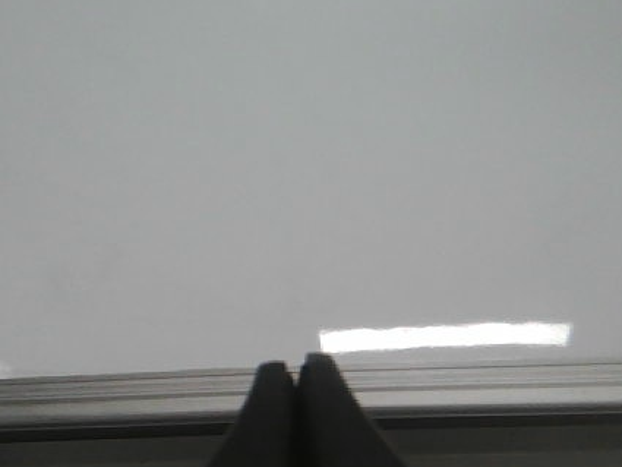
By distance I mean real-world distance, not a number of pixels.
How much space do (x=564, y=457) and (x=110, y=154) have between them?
241 millimetres

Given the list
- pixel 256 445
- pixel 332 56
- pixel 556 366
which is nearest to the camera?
pixel 256 445

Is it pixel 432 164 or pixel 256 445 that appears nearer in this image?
pixel 256 445

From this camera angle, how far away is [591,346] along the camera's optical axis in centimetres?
29.0

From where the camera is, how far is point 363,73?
31.3 centimetres

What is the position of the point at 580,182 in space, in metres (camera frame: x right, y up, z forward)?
(0.111, 0.021, 0.298)

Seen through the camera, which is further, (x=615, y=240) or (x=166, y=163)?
(x=166, y=163)

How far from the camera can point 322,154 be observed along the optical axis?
311 mm

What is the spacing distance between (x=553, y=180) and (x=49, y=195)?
220 mm

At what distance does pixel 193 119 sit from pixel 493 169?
0.133 meters

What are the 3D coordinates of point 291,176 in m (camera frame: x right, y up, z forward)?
(-0.008, 0.025, 0.311)

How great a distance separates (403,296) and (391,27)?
0.118 m

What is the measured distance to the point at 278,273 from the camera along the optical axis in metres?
0.306

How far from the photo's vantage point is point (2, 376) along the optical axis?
31.1 centimetres

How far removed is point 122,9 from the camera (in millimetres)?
331

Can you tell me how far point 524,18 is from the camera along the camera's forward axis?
12.07 inches

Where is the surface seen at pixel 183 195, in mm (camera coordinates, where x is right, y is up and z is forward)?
(-56, 17, 315)

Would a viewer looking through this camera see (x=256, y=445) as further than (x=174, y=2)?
No

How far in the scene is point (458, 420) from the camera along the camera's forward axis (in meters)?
0.289

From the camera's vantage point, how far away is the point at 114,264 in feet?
1.029

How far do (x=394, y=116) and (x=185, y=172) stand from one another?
0.095 metres

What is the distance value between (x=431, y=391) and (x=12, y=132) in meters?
0.219

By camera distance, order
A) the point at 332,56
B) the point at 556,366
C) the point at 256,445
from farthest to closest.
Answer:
1. the point at 332,56
2. the point at 556,366
3. the point at 256,445
